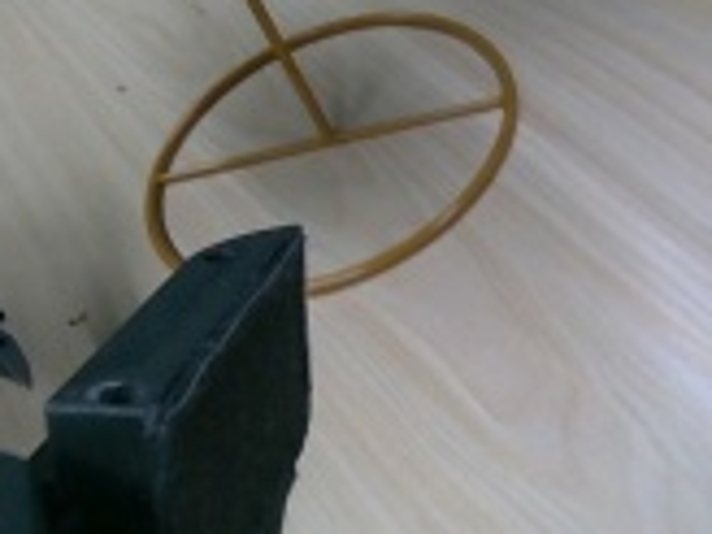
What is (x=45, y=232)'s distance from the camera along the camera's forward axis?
16.88 inches

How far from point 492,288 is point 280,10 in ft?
0.735

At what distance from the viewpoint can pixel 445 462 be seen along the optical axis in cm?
28.3

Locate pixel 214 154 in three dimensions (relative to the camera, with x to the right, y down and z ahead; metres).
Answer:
(-0.059, -0.049, 0.419)

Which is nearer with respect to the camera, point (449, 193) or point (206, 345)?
point (206, 345)

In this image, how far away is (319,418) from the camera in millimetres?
312

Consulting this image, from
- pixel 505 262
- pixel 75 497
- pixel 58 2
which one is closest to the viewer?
pixel 75 497

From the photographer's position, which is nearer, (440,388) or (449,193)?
(440,388)

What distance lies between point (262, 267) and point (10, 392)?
0.313 metres

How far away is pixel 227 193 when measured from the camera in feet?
1.310

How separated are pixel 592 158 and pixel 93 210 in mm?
216

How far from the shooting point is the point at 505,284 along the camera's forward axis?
31.5cm

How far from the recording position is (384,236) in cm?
34.9

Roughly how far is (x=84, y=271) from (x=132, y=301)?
34 mm

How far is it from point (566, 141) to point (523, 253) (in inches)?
2.12

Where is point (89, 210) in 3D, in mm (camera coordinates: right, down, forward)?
(-111, -25, 426)

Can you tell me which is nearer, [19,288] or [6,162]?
[19,288]

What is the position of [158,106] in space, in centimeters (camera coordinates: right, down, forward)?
(-9.0, -7.5, 45.8)

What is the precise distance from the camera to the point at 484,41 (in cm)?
39.5

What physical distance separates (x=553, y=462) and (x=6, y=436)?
0.650 ft

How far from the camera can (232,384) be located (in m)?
0.077

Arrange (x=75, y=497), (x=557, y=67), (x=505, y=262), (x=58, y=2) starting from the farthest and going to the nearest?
(x=58, y=2)
(x=557, y=67)
(x=505, y=262)
(x=75, y=497)

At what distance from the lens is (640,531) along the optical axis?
0.809ft
